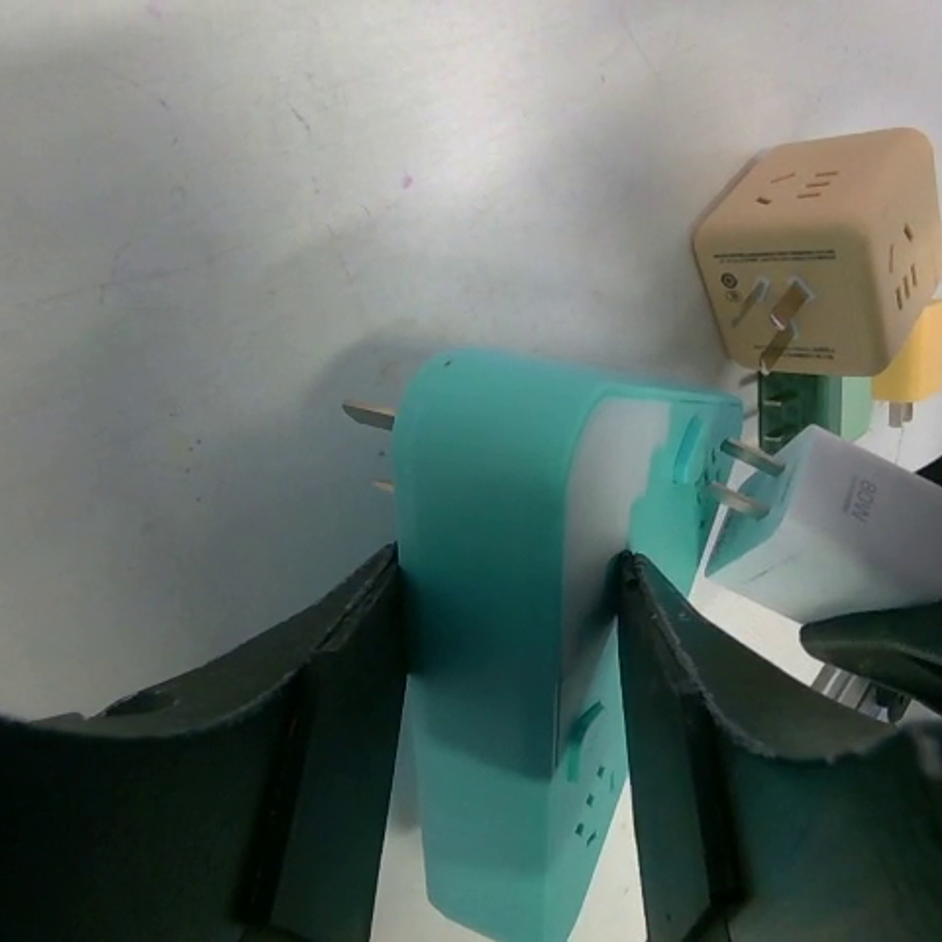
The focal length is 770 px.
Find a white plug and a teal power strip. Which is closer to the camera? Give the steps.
White plug: pixel (833, 530), depth ≈ 17.0 cm
Teal power strip: pixel (536, 470), depth ≈ 11.5 cm
Comparison: 11.5 < 17.0
Answer: teal power strip
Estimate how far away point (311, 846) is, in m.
0.072
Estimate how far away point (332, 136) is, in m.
0.153
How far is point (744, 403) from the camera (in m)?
0.284
